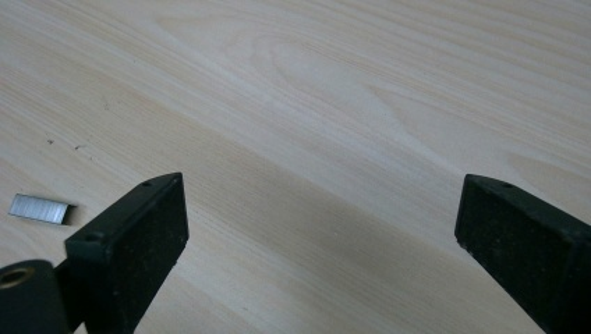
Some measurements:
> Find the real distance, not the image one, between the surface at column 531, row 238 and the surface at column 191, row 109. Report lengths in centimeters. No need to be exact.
The estimated distance from the surface at column 191, row 109 to the surface at column 531, row 238 is 18 centimeters.
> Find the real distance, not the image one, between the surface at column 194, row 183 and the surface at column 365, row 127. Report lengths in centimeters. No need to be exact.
The estimated distance from the surface at column 365, row 127 to the surface at column 194, row 183 is 11 centimeters.
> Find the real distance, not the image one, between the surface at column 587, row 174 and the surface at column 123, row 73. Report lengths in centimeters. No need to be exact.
The estimated distance from the surface at column 123, row 73 to the surface at column 587, row 174 is 29 centimeters.
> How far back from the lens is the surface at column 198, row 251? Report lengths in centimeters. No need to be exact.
The estimated depth of the surface at column 198, row 251 from the camera is 17 centimeters.
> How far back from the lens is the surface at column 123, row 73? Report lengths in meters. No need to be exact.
The depth of the surface at column 123, row 73 is 0.21 meters.
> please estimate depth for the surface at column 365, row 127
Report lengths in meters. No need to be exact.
The camera is separated from the surface at column 365, row 127 by 0.18 meters.
